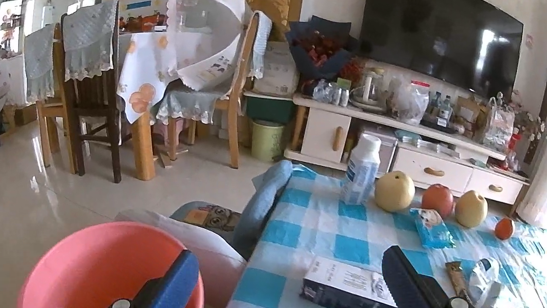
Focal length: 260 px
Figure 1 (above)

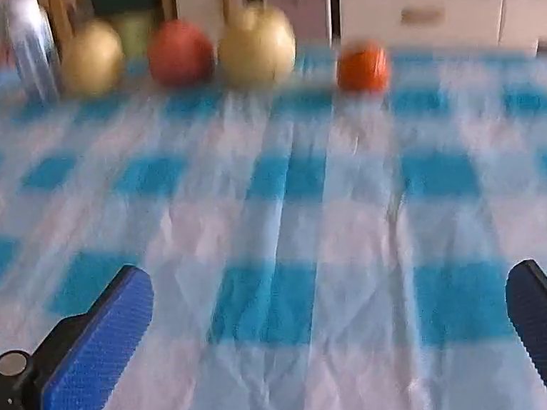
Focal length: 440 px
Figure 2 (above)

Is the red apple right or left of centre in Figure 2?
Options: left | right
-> left
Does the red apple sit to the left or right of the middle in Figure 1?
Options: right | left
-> right
